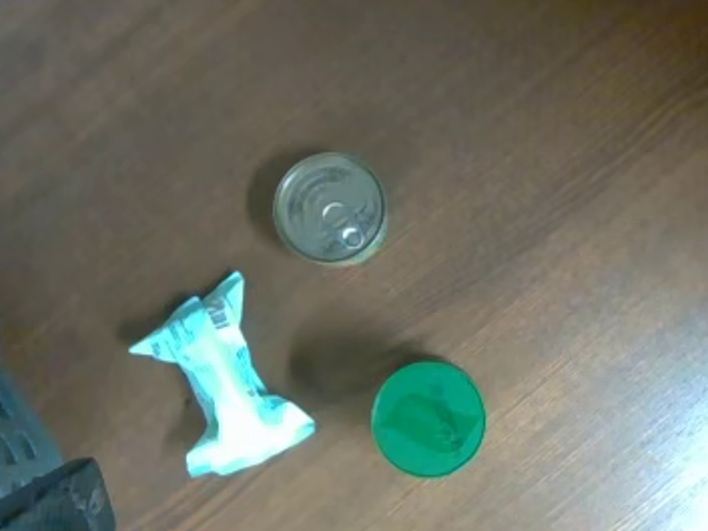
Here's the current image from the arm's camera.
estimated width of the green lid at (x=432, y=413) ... 2.5 inches
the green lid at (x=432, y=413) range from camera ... 14.6 inches
